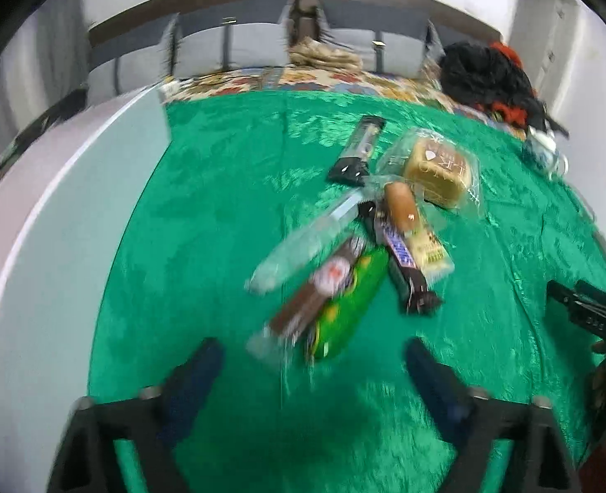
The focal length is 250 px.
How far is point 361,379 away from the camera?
138 millimetres

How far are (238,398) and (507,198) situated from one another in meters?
0.397

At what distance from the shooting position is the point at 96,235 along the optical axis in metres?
0.162

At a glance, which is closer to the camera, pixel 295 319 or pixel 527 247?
pixel 295 319

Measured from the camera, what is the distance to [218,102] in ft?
1.391

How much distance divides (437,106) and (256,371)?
0.984 meters

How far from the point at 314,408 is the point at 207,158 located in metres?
0.289

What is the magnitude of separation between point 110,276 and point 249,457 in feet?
0.606

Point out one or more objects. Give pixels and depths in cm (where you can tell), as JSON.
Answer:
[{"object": "bread pack", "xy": [433, 172], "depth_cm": 22.2}, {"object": "green packet", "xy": [346, 313], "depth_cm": 14.8}, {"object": "dark bar", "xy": [356, 151], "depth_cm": 27.0}, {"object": "green cloth", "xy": [185, 234], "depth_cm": 20.9}, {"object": "clear wrapper", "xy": [305, 242]}, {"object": "small bun pack", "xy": [404, 209], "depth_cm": 19.1}]

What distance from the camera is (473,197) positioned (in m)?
0.208

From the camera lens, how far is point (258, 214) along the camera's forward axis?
0.225 meters

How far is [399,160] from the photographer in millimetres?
237

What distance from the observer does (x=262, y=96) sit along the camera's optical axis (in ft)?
1.429

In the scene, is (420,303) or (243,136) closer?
(420,303)

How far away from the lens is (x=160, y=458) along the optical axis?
3.8 centimetres

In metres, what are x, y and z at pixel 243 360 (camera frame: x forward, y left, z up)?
(0.145, 0.038, -0.070)

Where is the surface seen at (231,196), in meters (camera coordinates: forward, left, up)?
(0.240, 0.070, 0.050)

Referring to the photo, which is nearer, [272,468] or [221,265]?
[272,468]
